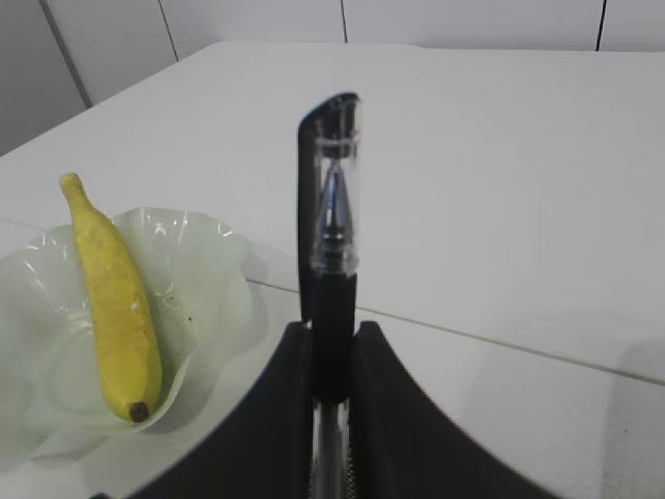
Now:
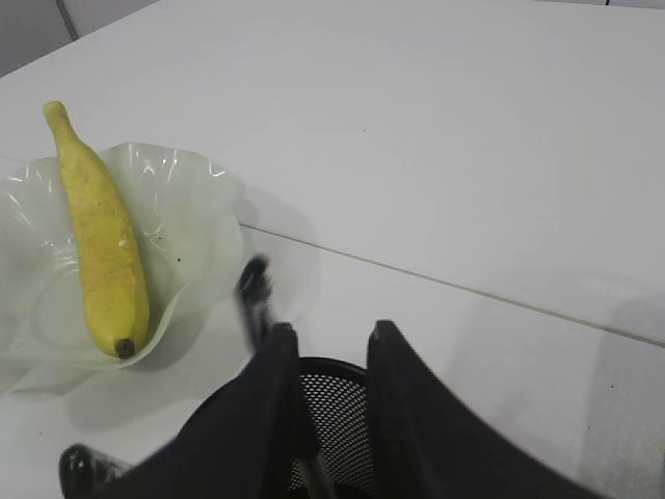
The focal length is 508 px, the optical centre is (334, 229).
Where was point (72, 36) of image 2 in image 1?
[84, 104]
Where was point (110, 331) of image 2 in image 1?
[124, 394]
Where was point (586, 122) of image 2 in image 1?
[582, 165]
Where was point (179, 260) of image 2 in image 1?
[190, 319]
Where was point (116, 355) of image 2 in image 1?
[130, 418]
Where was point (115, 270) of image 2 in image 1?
[129, 333]
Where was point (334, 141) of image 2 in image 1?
hidden
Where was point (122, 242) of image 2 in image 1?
[134, 305]
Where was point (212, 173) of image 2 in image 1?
[221, 232]
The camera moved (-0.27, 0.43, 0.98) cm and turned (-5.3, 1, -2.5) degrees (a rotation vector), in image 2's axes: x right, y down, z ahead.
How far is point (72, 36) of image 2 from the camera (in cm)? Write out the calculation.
In image 1: (84, 104)
Lens distortion: small
Corrected for the turn = (84, 104) rotated by (5.3, -1, 2.5) degrees = (72, 40)
Disparity in y = 40 - 36 = 4 px, too small to triangulate
Depth by eye ≈ 129.6 cm
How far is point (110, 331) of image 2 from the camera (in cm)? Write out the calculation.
In image 1: (124, 394)
Lens distortion: small
Corrected for the turn = (124, 394) rotated by (5.3, -1, 2.5) degrees = (113, 335)
Disparity in y = 335 - 331 = 4 px, too small to triangulate
Depth by eye ≈ 27.9 cm
